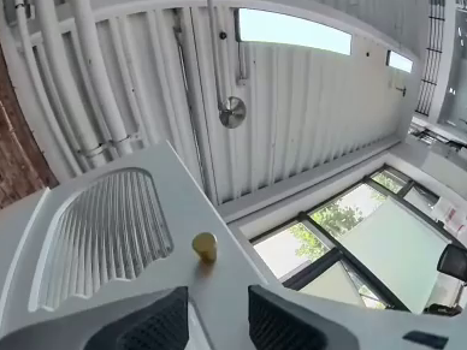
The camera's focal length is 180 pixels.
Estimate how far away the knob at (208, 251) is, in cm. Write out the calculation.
Actual size: about 2.4 cm
Opposite edges: (198, 235), (215, 260)
Size in pixels = sqrt((215 - 198)^2 + (260 - 235)^2) = 30 px
Depth = focal length * actual size / size in pixels = 180 * 2.4 / 30 = 14.4 cm
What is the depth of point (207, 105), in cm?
136.1
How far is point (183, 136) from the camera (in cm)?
144.3
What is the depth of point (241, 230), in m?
1.964
